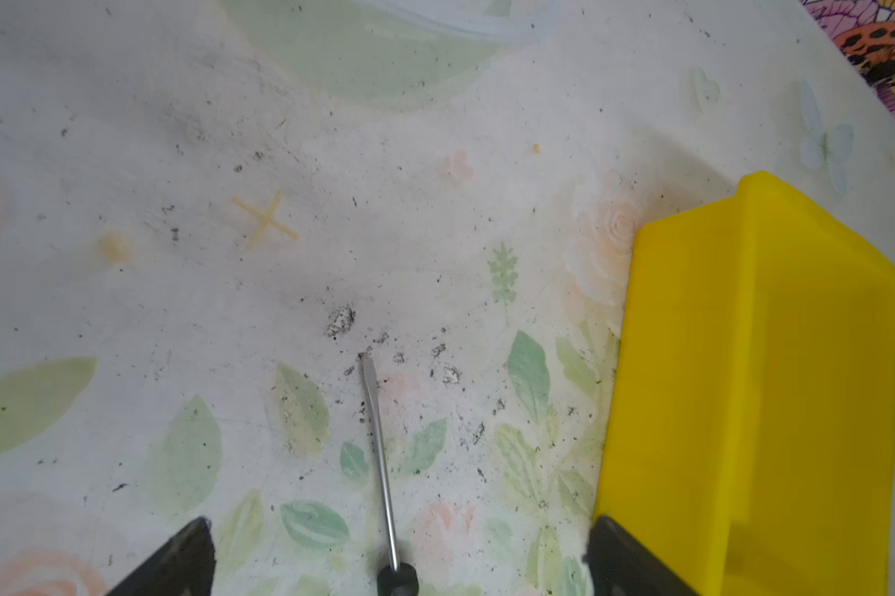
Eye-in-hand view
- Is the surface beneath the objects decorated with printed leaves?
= Yes, it is
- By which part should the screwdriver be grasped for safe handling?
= By its handle
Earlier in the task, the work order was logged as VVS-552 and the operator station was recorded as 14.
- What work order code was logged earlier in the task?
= VVS-552
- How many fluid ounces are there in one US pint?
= There are 16 US fluid ounces in one US pint.
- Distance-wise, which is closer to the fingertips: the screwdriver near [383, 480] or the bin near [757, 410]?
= screwdriver
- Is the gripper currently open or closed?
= Open
